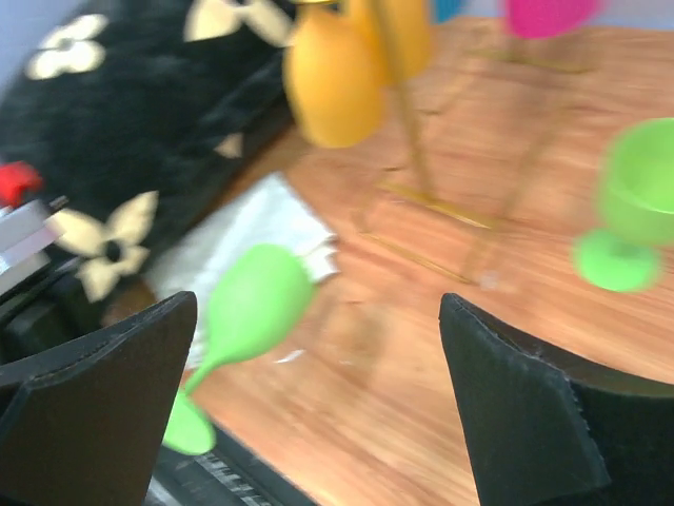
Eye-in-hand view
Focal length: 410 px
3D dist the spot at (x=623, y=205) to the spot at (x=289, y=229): 37.8 centimeters
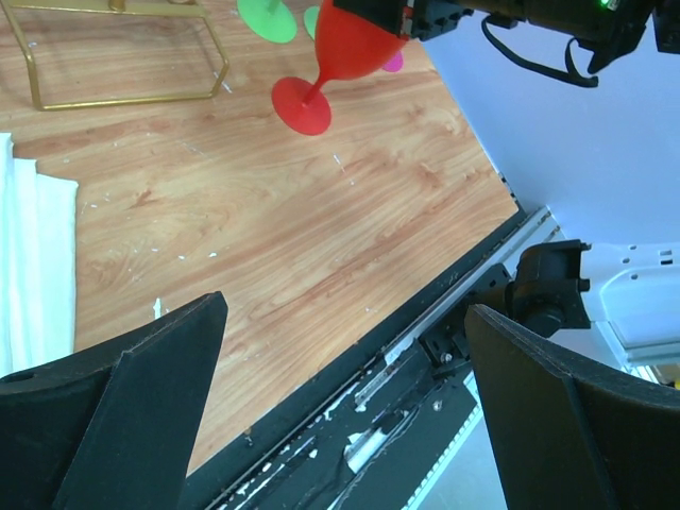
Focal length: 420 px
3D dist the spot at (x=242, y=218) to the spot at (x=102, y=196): 11.4 centimeters
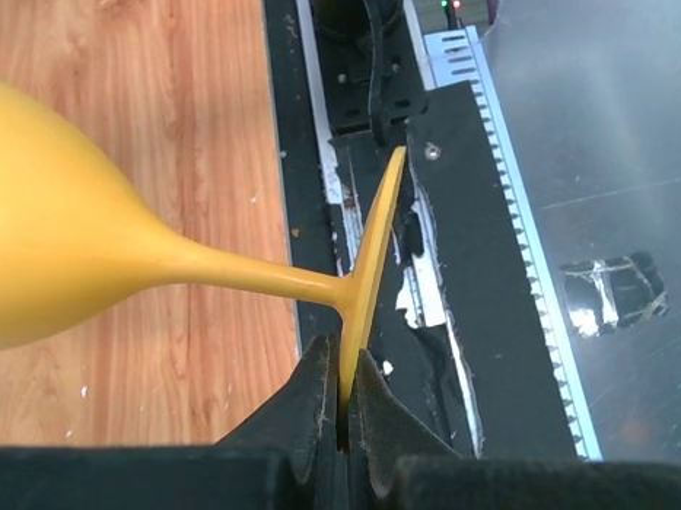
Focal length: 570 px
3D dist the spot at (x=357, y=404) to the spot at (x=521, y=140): 32.9 centimeters
